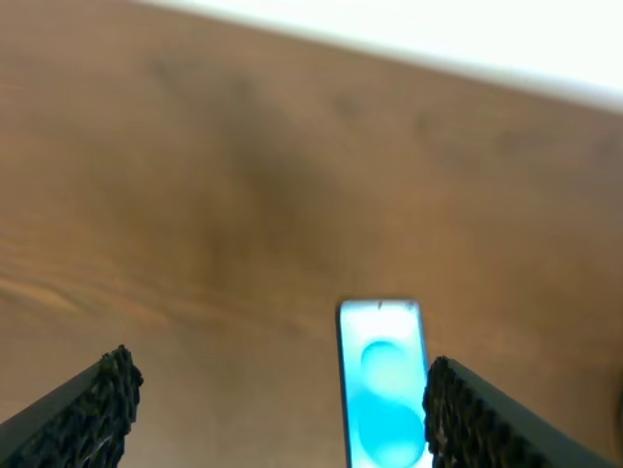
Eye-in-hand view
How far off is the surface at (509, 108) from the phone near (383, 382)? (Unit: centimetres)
Around 39.0 centimetres
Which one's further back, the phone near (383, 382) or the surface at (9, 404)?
The phone near (383, 382)
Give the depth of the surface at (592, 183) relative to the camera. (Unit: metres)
Around 0.535 metres
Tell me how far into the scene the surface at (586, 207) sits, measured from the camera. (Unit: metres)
Around 0.516 metres
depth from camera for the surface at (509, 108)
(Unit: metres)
Around 0.548 metres
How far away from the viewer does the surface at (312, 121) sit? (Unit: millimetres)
Around 451 millimetres
